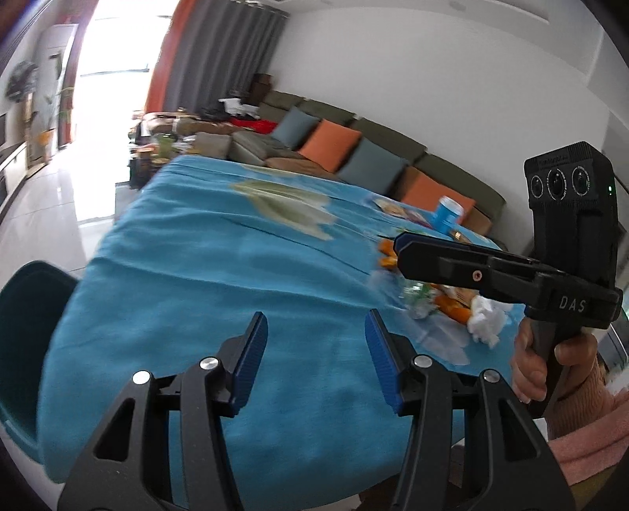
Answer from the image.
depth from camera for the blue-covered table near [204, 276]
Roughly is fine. Approximately 0.17 meters.
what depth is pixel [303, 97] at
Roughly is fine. Approximately 2.26 meters.
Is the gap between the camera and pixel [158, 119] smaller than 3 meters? Yes.
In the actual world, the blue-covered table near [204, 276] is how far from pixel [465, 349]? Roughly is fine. Approximately 0.26 meters.
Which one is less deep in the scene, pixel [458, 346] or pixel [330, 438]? Pixel [330, 438].
